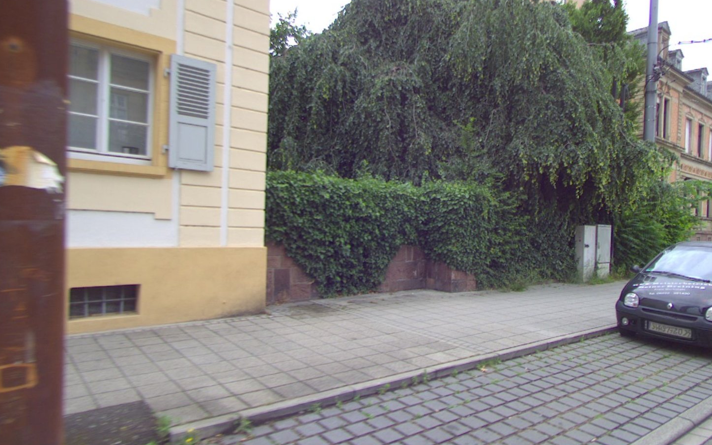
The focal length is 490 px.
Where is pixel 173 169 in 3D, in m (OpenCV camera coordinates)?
(-2.26, -0.63, 6.18)

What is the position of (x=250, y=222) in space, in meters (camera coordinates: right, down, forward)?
(-1.45, 0.00, 6.83)

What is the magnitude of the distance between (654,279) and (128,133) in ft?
24.1

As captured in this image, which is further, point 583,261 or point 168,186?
point 583,261

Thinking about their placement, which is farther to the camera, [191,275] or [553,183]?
[553,183]

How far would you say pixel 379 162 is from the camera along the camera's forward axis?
35.3 feet

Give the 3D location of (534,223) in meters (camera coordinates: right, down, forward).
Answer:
(4.10, 0.02, 10.99)

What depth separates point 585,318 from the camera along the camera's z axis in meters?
7.29

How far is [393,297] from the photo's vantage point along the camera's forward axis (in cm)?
861

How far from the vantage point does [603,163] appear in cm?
1010

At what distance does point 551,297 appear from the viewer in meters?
9.25

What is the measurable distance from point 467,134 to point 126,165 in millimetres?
7928

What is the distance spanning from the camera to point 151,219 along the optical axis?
239 inches

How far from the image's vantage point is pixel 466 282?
9.62 meters

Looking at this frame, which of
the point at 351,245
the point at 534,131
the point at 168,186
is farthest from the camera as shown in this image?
the point at 534,131

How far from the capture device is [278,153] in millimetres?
12646

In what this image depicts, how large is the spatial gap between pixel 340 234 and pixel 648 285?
184 inches

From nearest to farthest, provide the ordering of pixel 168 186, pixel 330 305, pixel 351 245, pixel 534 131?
pixel 168 186, pixel 330 305, pixel 351 245, pixel 534 131

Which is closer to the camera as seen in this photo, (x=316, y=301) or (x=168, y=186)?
(x=168, y=186)

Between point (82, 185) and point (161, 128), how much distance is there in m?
1.08

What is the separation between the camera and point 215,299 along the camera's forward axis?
255 inches

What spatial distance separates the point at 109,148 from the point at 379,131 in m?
5.91

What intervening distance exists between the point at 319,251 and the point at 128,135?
3.21 meters
